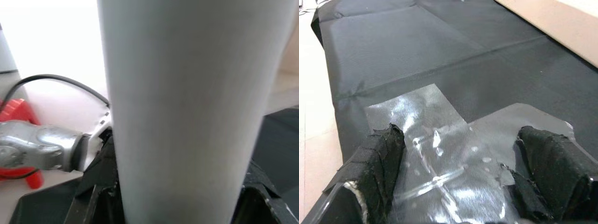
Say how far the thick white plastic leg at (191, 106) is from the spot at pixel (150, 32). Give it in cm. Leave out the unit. 2.0
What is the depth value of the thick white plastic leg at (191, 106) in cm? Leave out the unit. 4.8
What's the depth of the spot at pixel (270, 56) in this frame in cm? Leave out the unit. 4.4
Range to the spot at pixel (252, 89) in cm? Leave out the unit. 4.7
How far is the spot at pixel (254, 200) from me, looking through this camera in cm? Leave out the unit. 6.2
